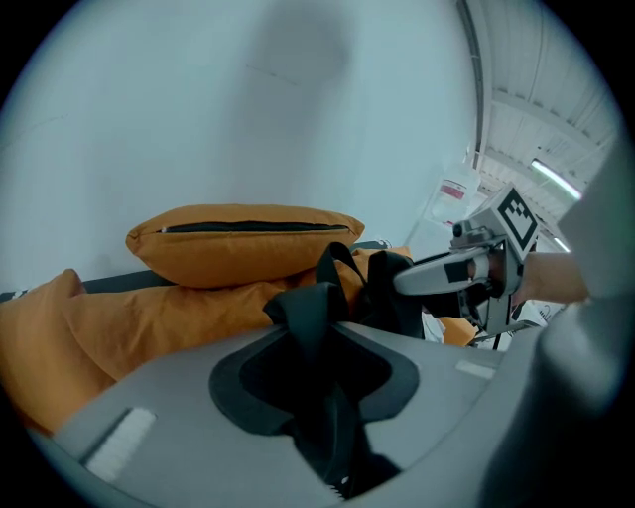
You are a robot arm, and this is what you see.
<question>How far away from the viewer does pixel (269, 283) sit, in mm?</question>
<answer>Its depth is about 232mm.</answer>
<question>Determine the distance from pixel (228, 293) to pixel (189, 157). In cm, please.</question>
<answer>About 22.0cm, straight-line.</answer>
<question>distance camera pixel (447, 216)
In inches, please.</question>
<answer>Maybe 34.5in.</answer>
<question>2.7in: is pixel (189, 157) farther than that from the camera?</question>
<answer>Yes.</answer>
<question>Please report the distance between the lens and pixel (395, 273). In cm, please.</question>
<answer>Pixel (395, 273) sits about 14.8cm away.</answer>
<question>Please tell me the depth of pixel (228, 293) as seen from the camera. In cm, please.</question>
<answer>It's roughly 18.5cm from the lens.</answer>
